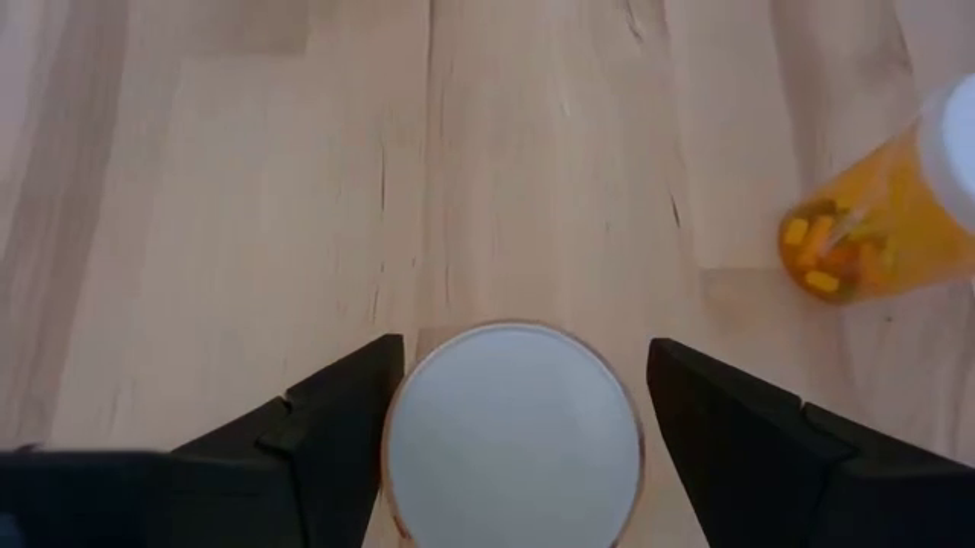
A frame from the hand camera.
Question: The white-capped orange medicine bottle at pixel column 878, row 235 won't move. To reach it, does the white cap at pixel column 946, row 137 go up or down in the image? Return JSON.
Answer: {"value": "down"}

Question: Is the gripper situated to the left of the white cap at pixel column 946, row 137? Return JSON.
Answer: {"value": true}

Question: Which way — right or left — should the gripper move to back off from the white-capped orange medicine bottle at pixel column 878, row 235? Return JSON.
Answer: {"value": "left"}

Question: If the gripper were moved 30 millimeters forward, would its fingertips pass beyond the white cap at pixel column 946, row 137? Return JSON.
Answer: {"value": true}

